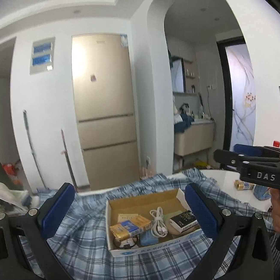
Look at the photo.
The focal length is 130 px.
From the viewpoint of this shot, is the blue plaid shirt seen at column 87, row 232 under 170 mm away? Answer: No.
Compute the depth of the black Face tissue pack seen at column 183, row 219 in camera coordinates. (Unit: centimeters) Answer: 26.0 cm.
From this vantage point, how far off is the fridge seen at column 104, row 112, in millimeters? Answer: 1070 mm.
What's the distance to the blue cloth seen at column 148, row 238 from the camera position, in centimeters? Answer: 24.0 cm.
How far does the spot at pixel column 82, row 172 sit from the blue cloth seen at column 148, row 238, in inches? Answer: 61.3 in.
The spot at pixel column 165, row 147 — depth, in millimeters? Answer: 1500 mm.
